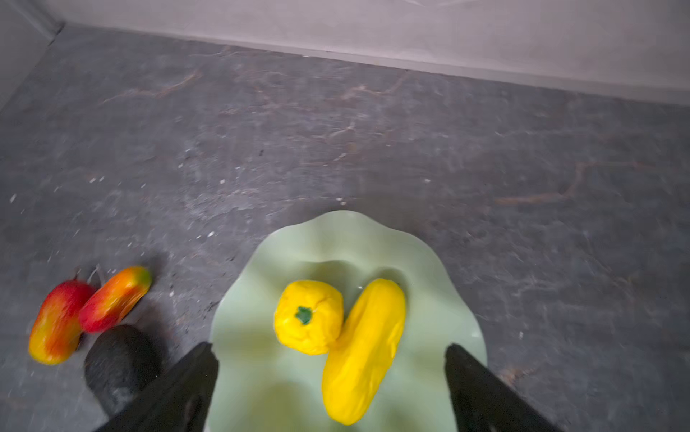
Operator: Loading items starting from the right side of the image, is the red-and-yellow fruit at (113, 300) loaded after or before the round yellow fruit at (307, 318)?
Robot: after
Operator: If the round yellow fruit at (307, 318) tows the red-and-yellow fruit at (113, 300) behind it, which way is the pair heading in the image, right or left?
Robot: right
